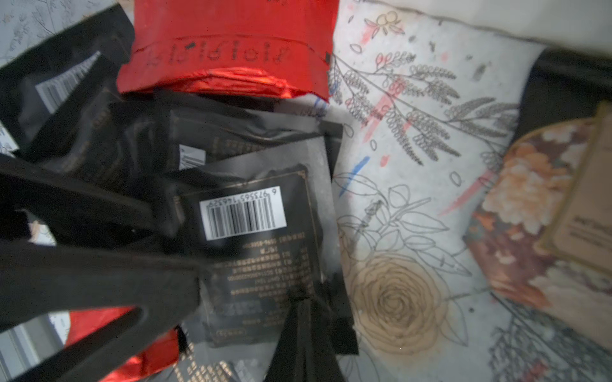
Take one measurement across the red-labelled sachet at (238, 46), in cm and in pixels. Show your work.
Physical size ≈ 9.9 cm
Edge pixels: (134, 43), (332, 49)
Size in pixels = √((332 - 134)² + (49 - 43)²) = 198 px
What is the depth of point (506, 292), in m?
0.073
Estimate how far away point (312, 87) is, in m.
0.094
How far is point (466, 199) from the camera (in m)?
0.084
